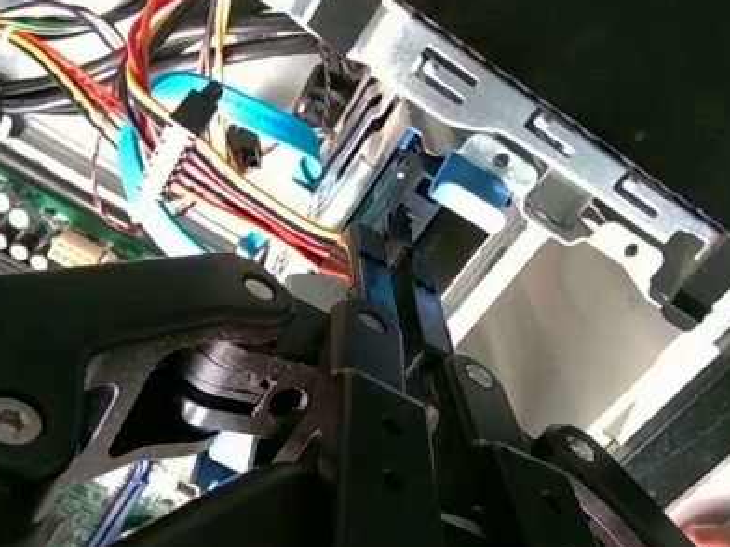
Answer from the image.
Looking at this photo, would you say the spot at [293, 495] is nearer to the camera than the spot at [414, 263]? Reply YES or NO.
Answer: YES
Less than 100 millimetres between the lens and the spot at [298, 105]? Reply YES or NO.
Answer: NO
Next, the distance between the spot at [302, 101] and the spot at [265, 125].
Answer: 99 millimetres
